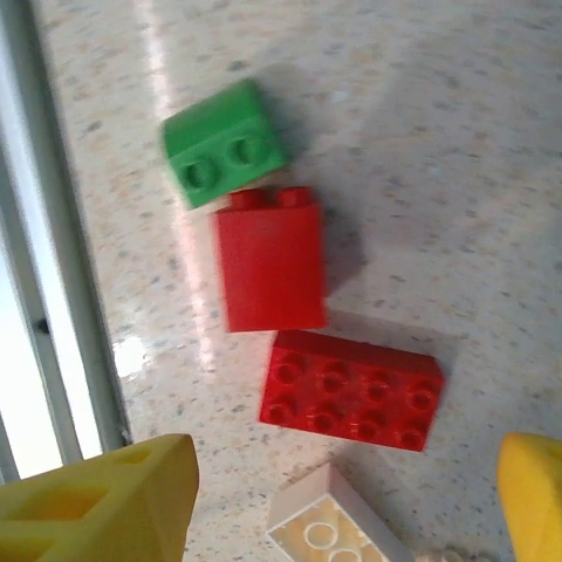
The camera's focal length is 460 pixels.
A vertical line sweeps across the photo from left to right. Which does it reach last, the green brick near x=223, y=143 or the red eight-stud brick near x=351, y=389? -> The red eight-stud brick
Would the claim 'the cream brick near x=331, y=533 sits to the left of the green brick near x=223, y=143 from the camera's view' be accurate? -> No
